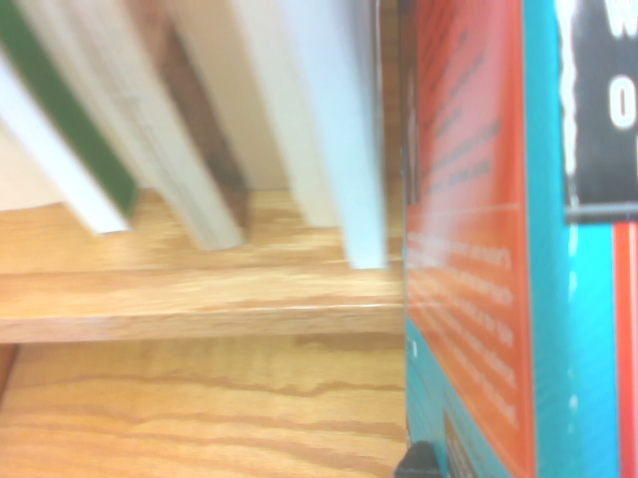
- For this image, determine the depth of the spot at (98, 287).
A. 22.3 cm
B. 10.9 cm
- A.
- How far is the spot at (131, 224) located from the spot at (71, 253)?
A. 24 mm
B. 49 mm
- A.
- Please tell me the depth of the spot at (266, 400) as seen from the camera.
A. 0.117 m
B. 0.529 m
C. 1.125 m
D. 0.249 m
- B.
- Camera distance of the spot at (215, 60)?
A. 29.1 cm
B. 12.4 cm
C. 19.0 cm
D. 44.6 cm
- C.
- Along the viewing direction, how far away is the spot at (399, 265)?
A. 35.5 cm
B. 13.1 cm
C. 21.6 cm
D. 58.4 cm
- C.
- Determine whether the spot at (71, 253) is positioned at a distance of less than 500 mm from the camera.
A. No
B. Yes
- B.
